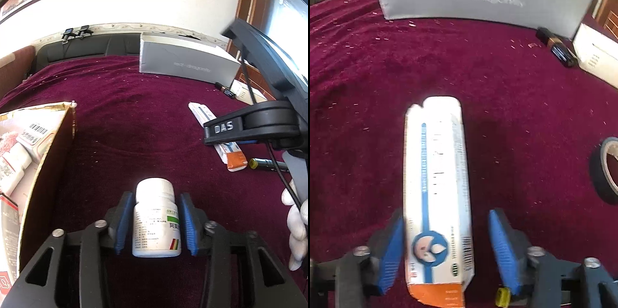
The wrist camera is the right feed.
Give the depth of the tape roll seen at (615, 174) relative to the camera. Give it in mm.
It's roughly 134 millimetres from the lens.

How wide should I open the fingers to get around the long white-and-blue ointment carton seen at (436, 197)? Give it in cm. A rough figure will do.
That'd be about 4 centimetres.

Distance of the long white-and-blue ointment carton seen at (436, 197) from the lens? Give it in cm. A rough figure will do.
About 11 centimetres.

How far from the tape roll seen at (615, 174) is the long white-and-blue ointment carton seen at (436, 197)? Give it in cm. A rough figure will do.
Straight line: 16 centimetres.

